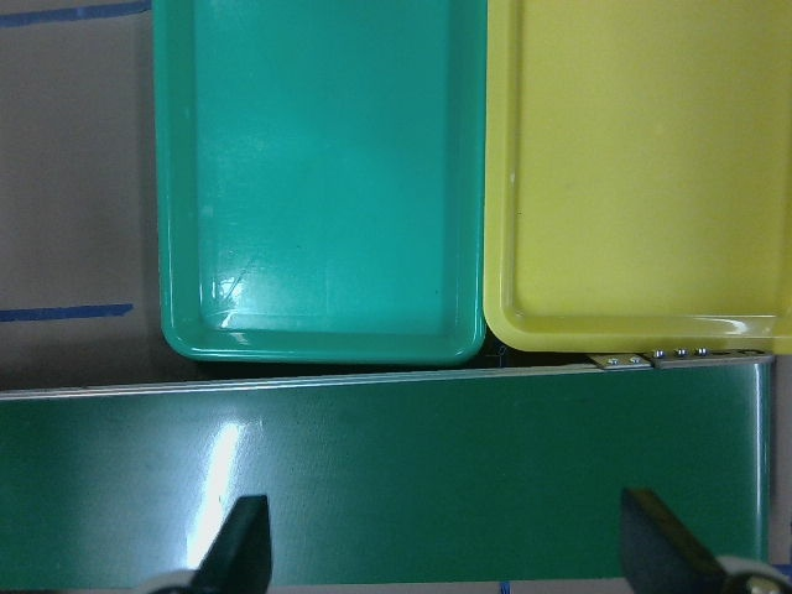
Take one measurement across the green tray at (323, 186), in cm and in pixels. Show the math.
True size ~ 25.0 cm
Opposite edges: (157, 182), (483, 182)
Size in pixels = 483 - 157 = 326 px
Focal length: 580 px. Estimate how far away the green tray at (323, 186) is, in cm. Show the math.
Depth = focal length * true size / size in pixels = 580 * 25.0 / 326 = 44.5 cm
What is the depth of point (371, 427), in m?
0.405
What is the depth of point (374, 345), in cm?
45.2
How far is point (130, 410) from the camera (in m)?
0.411
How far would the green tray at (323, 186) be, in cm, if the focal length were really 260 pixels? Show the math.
Depth = focal length * true size / size in pixels = 260 * 25.0 / 326 = 19.9 cm
